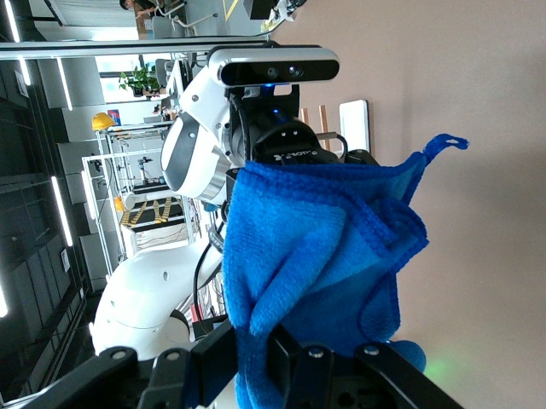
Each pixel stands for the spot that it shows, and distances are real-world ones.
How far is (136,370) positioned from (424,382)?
0.289 ft

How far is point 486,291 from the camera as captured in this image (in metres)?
0.575

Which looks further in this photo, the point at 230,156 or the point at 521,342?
the point at 521,342

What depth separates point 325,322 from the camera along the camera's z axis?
0.140 meters

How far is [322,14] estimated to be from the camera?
2.923 ft

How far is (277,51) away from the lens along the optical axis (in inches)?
8.71

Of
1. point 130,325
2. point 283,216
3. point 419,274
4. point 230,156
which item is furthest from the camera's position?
point 419,274

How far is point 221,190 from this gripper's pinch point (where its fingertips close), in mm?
227

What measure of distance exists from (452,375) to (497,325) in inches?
7.68

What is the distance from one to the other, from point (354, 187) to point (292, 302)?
5.4 centimetres

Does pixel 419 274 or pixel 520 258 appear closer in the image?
pixel 520 258

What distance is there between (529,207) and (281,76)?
0.461 m

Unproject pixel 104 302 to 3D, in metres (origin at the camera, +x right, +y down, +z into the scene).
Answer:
(-0.222, 0.126, 0.426)

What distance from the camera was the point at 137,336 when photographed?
427mm

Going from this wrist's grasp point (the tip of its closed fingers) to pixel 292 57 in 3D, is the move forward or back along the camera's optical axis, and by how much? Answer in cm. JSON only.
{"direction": "forward", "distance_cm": 5.8}

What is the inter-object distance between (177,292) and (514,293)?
20.63 inches

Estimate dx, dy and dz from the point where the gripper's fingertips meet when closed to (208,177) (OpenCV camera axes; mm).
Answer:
(-62, -91, 199)

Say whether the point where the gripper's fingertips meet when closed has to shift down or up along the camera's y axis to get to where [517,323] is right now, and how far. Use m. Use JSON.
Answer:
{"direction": "down", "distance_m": 0.132}

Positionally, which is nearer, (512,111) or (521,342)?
(512,111)

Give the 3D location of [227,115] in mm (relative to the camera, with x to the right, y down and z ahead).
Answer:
(-44, -84, 305)

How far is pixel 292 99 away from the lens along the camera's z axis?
26.0cm

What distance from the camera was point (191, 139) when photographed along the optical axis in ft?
1.155

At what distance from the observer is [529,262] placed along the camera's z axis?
49.7 cm

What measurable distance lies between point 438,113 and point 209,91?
47.0cm

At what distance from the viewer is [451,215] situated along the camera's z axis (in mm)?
615

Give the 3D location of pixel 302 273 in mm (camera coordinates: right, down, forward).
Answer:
(10, 26, 124)

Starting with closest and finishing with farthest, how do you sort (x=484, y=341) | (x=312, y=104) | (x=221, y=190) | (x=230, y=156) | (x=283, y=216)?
(x=283, y=216) < (x=230, y=156) < (x=221, y=190) < (x=484, y=341) < (x=312, y=104)
